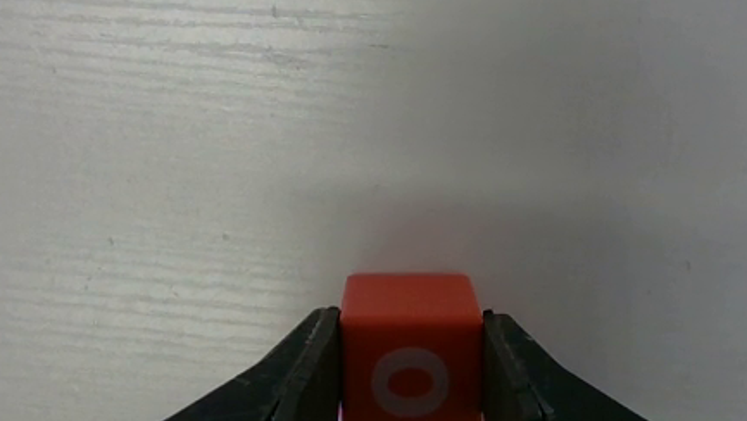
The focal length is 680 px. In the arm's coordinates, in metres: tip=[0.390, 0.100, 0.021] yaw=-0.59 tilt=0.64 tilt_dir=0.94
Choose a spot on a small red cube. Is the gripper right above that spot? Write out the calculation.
Small red cube: pixel (413, 328)
Spot straight below the gripper: (409, 326)
Error right in the picture ≈ -0.001 m
Error up in the picture ≈ 0.004 m
Picture right, in the arm's axes = (cos(yaw), sin(yaw)) = (cos(-0.59), sin(-0.59)) = (0.831, -0.556)
Picture up, in the arm's axes = (-sin(yaw), cos(yaw)) = (0.556, 0.831)
Move = error right × picture right + error up × picture up = -0.001 × (0.831, -0.556) + 0.004 × (0.556, 0.831) = (0.001, 0.004) m
Target = tip + move = (0.390, 0.100) + (0.001, 0.004) = (0.391, 0.104) m
Distance to move = √(0.001² + 0.004²) = 0.004 m
Lined up (within 0.02 m)? 0.004 < 0.02, so yes
